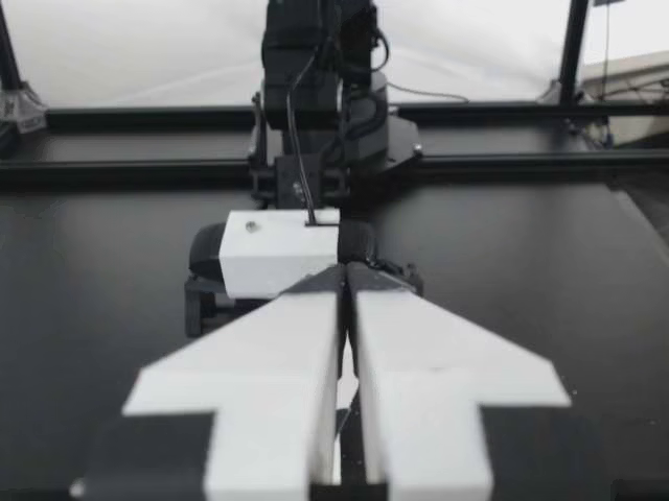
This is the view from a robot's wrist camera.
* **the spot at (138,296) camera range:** 57.7 cm.
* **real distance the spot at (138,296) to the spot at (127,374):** 9.7 cm.
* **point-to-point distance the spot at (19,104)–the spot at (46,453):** 60.5 cm.
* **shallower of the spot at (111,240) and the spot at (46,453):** The spot at (46,453).
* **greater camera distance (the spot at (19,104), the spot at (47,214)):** The spot at (19,104).
